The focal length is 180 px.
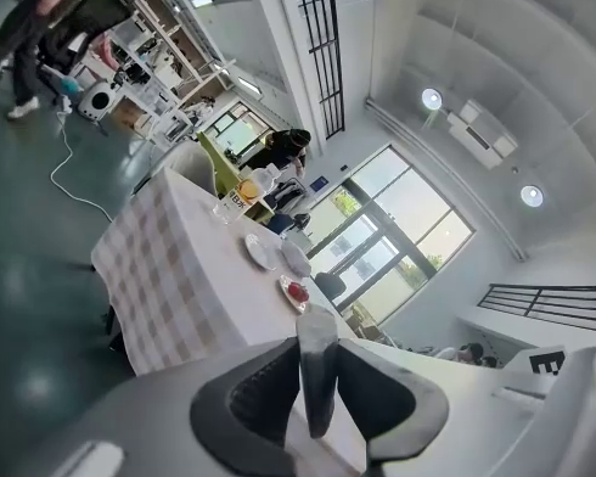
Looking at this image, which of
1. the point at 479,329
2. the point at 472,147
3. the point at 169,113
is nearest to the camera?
the point at 169,113

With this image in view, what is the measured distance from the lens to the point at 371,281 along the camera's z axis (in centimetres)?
420.7

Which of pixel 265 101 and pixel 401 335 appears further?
pixel 265 101

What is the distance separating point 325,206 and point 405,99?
12.702 feet

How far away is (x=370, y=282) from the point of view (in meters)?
4.211

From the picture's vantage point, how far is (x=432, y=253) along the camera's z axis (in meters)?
3.845

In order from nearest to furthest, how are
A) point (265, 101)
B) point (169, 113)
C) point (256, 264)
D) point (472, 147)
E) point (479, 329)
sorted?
point (256, 264) → point (169, 113) → point (479, 329) → point (472, 147) → point (265, 101)

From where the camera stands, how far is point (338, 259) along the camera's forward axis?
4.566 meters

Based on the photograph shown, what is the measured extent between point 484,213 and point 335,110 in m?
4.634

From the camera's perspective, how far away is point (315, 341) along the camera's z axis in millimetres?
90

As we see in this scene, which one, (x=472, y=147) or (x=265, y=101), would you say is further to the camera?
(x=265, y=101)

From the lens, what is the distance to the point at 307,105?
3317 millimetres

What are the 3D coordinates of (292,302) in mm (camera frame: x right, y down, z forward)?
(-16, 160, 447)

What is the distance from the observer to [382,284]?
13.467 feet

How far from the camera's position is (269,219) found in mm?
2748

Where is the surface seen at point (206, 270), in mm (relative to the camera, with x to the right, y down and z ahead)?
(-143, 48, 272)

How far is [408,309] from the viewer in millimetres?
3620

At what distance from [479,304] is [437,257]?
166.0 cm

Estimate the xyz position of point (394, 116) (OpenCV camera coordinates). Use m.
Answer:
(2.537, -3.406, 4.141)

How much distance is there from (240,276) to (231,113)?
6.163m

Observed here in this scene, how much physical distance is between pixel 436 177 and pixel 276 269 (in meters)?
5.228

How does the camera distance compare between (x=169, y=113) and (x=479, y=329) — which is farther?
(x=479, y=329)

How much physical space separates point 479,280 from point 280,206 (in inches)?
210.37
